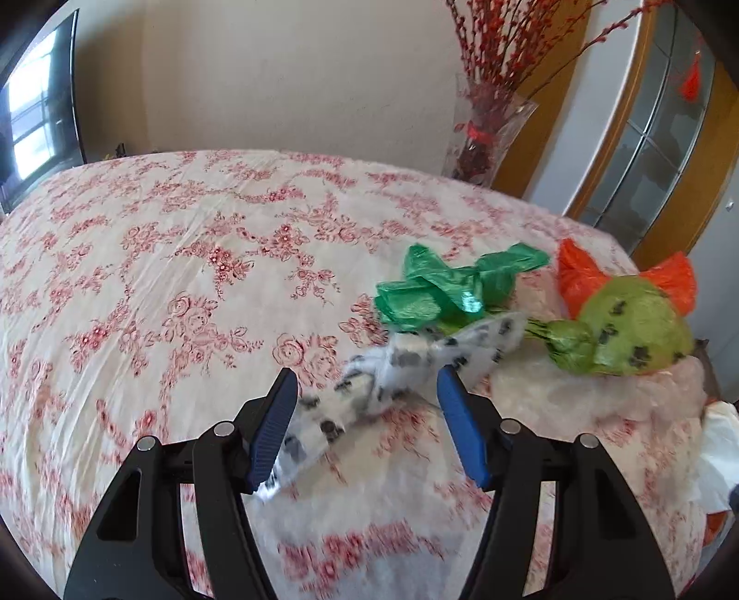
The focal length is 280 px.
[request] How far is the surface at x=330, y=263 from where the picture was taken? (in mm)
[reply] It's roughly 194 millimeters from the lens.
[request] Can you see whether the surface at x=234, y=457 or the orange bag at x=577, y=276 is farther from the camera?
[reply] I think the orange bag at x=577, y=276.
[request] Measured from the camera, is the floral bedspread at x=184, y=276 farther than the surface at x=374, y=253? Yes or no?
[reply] no
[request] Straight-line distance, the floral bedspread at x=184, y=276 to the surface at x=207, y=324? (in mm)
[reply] Roughly 47 millimeters.
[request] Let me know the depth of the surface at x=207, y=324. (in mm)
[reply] The depth is 146 millimeters.
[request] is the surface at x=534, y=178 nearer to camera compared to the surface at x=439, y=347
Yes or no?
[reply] no
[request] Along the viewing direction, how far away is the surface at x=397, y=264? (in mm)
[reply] About 204 millimeters.
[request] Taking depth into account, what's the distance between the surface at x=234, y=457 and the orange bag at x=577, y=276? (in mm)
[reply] About 245 millimeters, straight-line.
